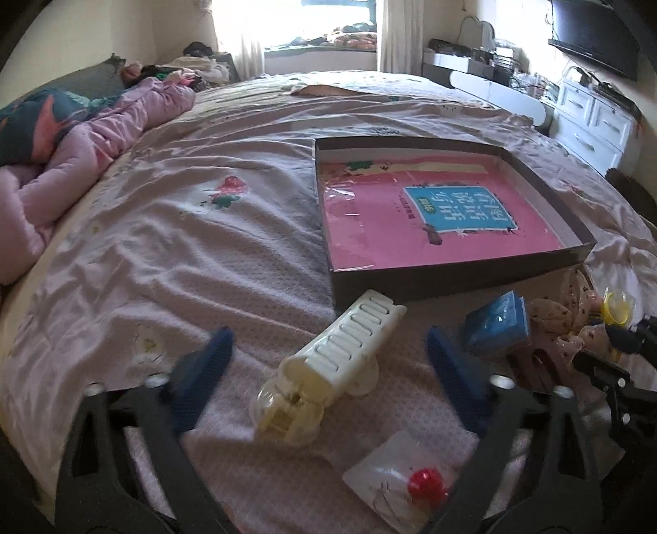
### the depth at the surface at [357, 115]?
0.450 m

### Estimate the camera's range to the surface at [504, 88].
1.115 m

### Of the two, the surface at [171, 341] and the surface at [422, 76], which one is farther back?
the surface at [422, 76]

